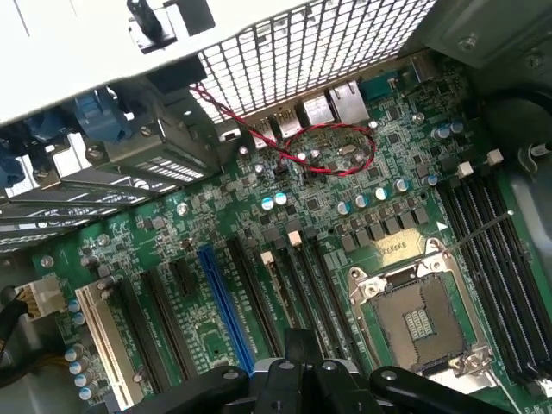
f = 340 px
estimated depth of the open socket at <423, 323> = 0.229 meters
distance camera to the spot at pixel <548, 310> = 0.227 meters
the spot at pixel <161, 205> depth value = 0.232 meters
Euclidean distance the spot at pixel <164, 108> to the open socket at <423, 323> = 0.209 meters
the spot at pixel <92, 344> vs the spot at pixel <98, 180> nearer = the spot at pixel <98, 180>
